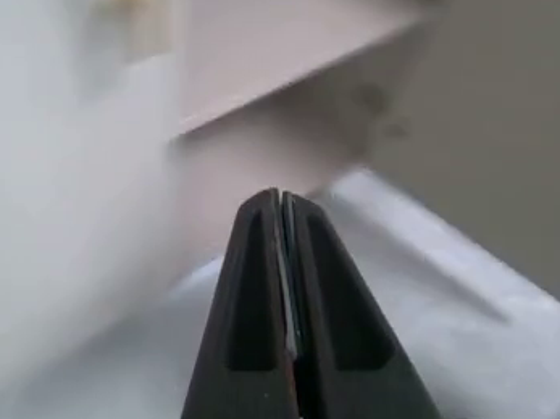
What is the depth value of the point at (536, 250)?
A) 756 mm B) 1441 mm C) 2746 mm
A) 756 mm
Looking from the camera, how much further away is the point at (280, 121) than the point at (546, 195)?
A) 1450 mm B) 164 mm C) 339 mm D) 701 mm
B) 164 mm
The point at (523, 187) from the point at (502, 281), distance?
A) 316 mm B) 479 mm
A) 316 mm
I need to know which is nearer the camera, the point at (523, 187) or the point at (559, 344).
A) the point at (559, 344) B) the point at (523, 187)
B) the point at (523, 187)
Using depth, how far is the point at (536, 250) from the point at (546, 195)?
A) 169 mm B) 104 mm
B) 104 mm
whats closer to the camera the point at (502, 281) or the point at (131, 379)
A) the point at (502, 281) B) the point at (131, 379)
B) the point at (131, 379)
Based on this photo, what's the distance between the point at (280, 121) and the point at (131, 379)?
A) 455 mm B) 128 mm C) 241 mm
A) 455 mm
